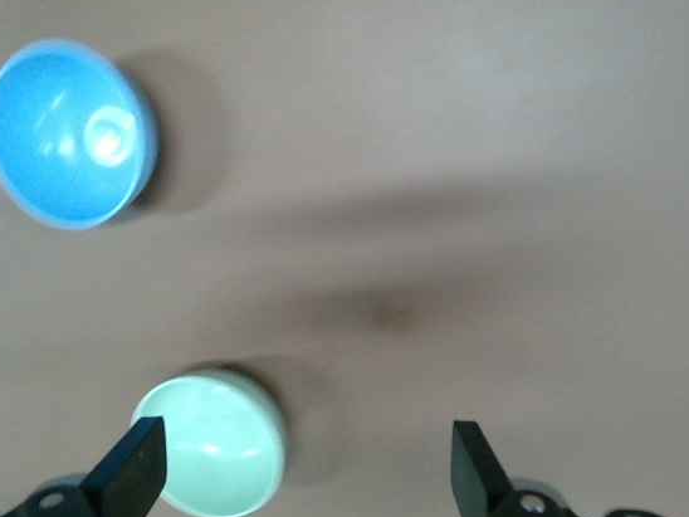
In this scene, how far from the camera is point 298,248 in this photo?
405 mm

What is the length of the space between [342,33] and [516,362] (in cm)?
29.0

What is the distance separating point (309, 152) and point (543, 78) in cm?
17.9

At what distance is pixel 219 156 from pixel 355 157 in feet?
0.37

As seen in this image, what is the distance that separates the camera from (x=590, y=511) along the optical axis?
412mm

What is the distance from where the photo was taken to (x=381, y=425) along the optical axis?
43.0 cm

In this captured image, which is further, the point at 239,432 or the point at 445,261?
the point at 239,432

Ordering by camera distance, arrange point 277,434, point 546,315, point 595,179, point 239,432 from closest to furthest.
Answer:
point 595,179
point 546,315
point 277,434
point 239,432

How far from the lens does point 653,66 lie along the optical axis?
0.33 metres

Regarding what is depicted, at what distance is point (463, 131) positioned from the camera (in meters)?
0.36

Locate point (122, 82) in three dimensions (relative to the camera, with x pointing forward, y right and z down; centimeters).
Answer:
(35.9, -16.5, -13.1)

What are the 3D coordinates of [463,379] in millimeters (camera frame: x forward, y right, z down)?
(406, 99, 101)

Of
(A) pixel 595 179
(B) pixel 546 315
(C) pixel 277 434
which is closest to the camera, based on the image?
(A) pixel 595 179

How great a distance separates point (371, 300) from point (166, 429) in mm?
226

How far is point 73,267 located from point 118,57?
0.639 feet

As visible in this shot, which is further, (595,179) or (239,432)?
(239,432)

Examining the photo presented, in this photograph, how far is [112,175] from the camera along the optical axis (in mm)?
406

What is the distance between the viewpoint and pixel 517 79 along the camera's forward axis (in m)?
0.34

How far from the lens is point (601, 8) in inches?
12.72

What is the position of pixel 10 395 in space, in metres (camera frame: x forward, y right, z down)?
(0.504, -0.347, 0.143)

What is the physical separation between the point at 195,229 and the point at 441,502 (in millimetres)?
327

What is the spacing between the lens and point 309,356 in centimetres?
42.7

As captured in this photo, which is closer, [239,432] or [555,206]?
[555,206]
